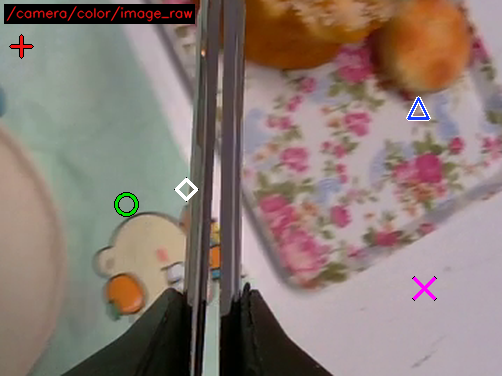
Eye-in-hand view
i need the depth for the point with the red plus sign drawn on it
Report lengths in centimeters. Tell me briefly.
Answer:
Somewhere near 33.1 cm.
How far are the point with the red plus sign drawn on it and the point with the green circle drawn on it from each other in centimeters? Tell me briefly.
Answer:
11.2 cm or so.
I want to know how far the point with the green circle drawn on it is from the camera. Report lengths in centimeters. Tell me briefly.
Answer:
About 33.8 cm.
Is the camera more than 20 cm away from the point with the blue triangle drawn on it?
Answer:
Yes
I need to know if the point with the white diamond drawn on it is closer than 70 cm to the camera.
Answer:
Yes
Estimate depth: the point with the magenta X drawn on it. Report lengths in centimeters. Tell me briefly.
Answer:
39.5 cm, roughly.
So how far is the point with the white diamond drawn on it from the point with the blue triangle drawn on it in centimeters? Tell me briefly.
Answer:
It's about 18.2 cm.
